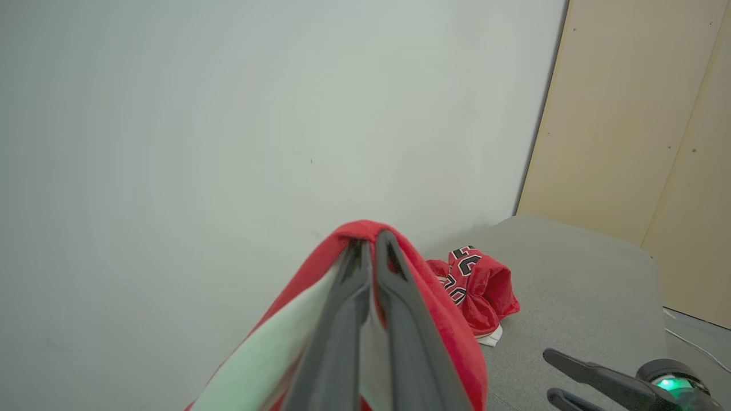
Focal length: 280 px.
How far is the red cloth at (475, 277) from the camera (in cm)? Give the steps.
Actual size ≈ 13.9 cm
Opposite edges: (457, 249), (502, 318)
Size in pixels = √((502 − 457)² + (318 − 249)²) = 82 px
Distance = focal length × actual size ÷ size in pixels = 280 × 13.9 ÷ 82 = 47.5 cm
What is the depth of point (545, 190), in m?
1.394
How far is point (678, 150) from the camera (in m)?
1.087
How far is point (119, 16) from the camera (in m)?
0.314
